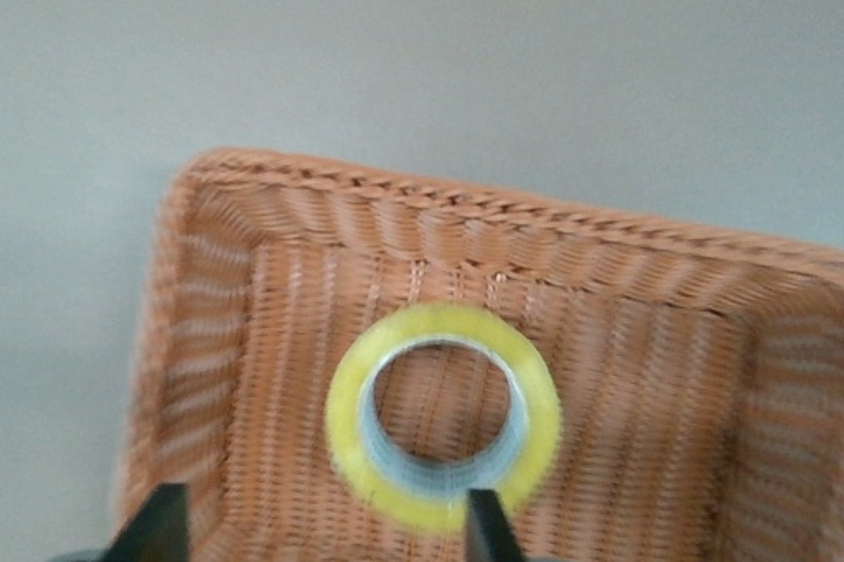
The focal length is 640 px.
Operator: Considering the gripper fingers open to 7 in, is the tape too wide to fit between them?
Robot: No
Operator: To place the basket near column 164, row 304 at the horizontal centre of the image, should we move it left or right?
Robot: Right
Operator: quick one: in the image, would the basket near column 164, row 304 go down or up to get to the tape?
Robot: Down
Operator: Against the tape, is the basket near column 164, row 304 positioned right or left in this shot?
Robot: Left
